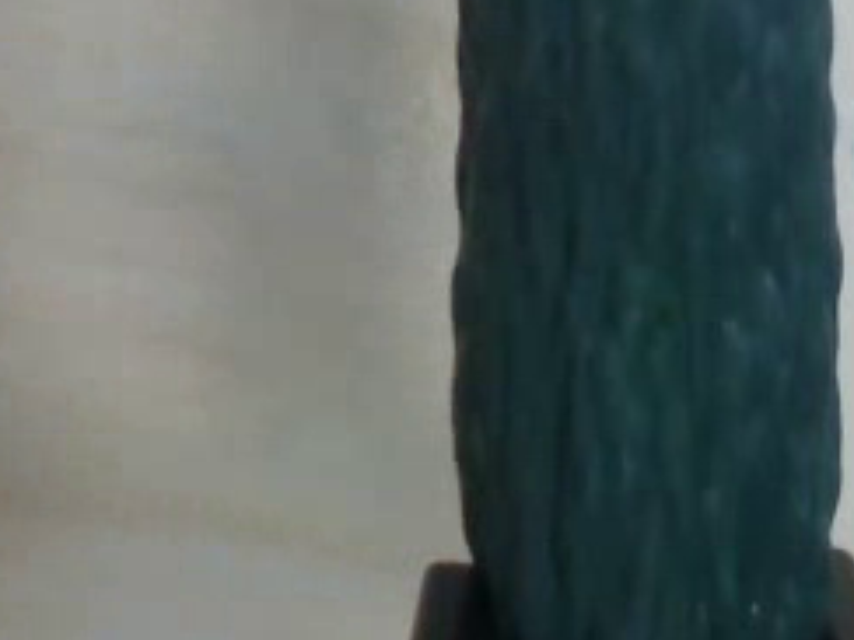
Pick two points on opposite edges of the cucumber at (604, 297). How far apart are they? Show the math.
Physical size ≈ 3.2 cm
Edges: (453, 297), (838, 297)
Size in the image = 838 − 453 = 385 px
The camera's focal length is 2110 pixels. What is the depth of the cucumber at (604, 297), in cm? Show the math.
Distance = focal length × physical size ÷ size in the image = 2110 × 3.2 ÷ 385 = 17.5 cm
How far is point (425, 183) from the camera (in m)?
0.290
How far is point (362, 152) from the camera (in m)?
0.291
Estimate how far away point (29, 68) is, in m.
0.290
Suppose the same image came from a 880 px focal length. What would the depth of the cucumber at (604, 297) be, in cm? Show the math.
Distance = focal length × physical size ÷ size in the image = 880 × 3.2 ÷ 385 = 7.3 cm
